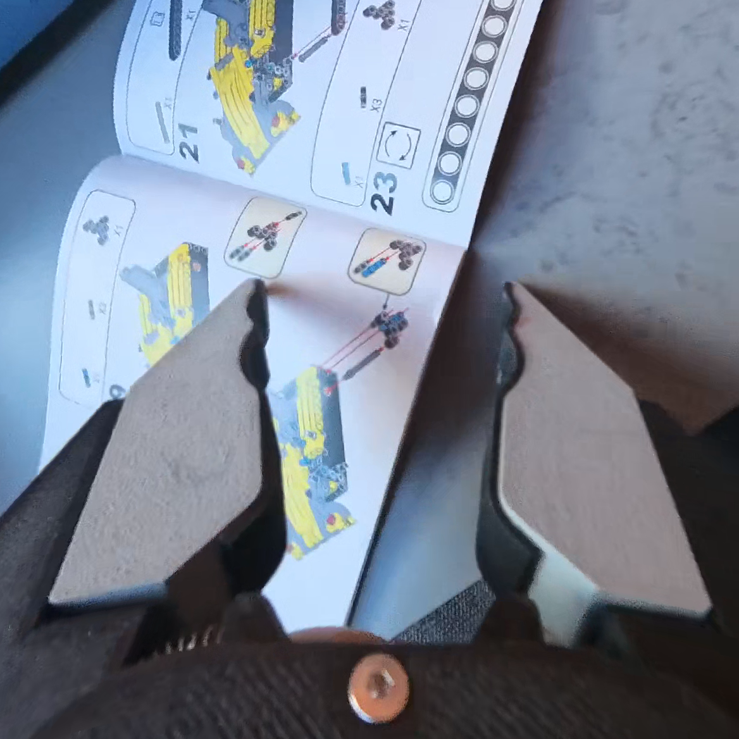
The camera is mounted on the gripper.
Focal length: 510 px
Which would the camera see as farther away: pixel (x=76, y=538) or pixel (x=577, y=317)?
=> Pixel (x=577, y=317).
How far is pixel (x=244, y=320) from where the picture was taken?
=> 11.2 cm from the camera.
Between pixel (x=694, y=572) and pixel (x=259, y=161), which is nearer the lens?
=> Pixel (x=694, y=572), by the look of it.
